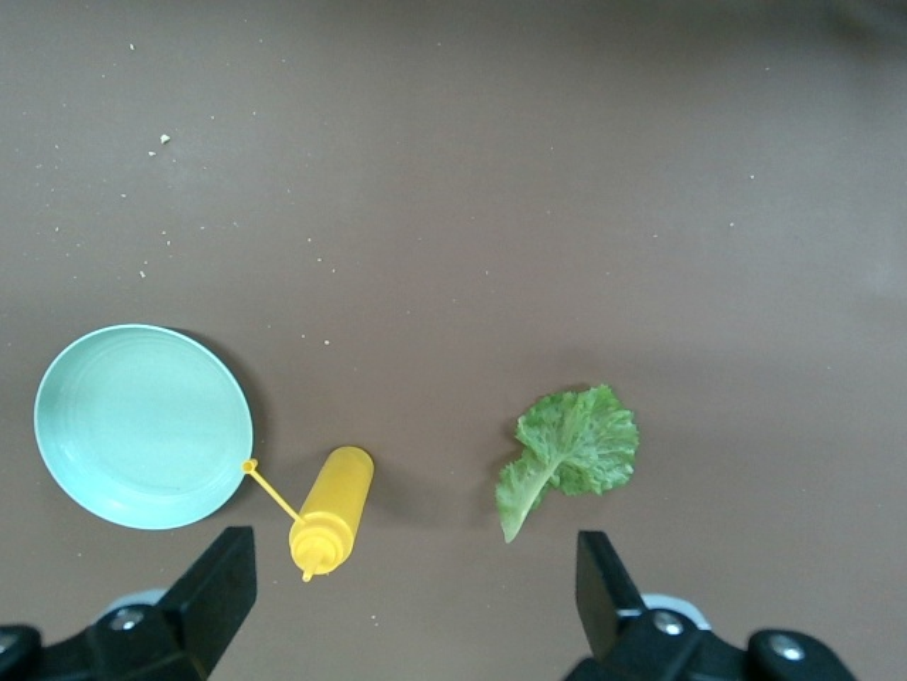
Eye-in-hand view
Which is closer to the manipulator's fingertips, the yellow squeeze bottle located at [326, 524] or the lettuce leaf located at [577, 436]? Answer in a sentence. The yellow squeeze bottle sits closer.
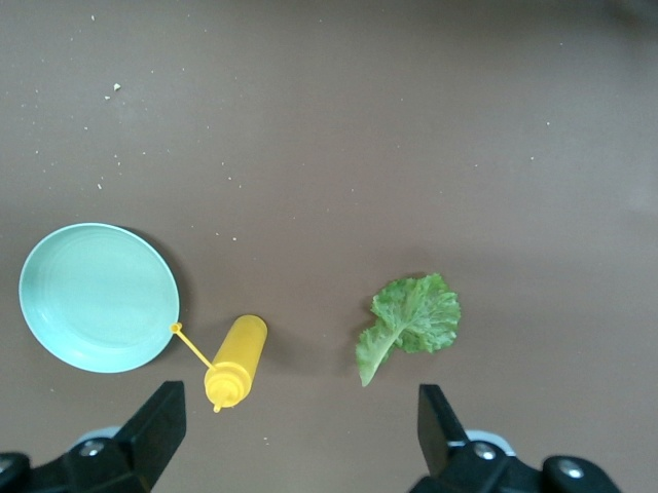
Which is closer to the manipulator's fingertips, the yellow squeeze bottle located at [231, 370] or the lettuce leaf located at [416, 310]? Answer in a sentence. The yellow squeeze bottle sits closer.
